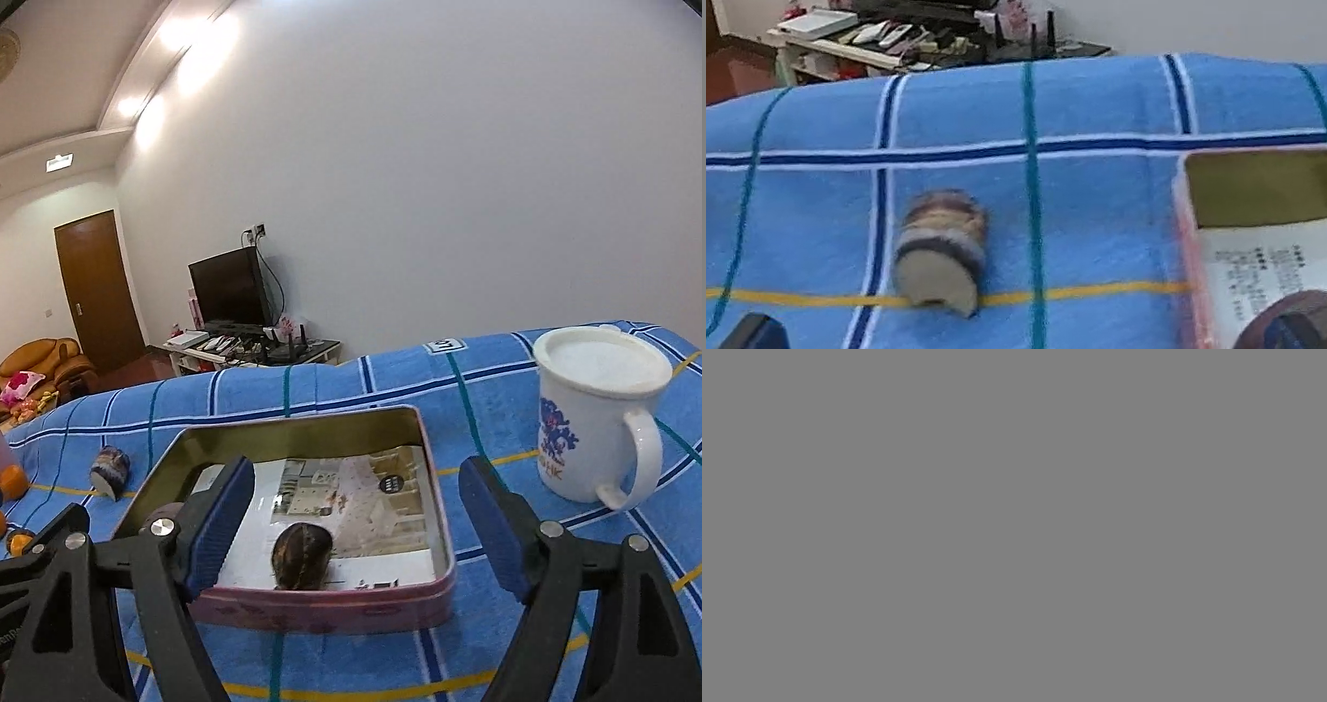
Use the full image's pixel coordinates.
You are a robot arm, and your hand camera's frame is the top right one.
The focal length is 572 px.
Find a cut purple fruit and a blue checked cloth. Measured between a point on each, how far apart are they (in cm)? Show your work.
Cut purple fruit: at (943, 252), depth: about 22.8 cm
Blue checked cloth: at (1039, 171), depth: about 28.0 cm
Difference in the image plane: about 5.1 cm
Depth difference = 28.0 - 22.8 = 5.2 cm
Distance = sqrt(difference in the image plane^2 + depth difference^2) = sqrt(5.1^2 + 5.2^2) = 7.3 cm
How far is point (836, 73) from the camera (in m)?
2.111
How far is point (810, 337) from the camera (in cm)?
22.9
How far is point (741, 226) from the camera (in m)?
0.278
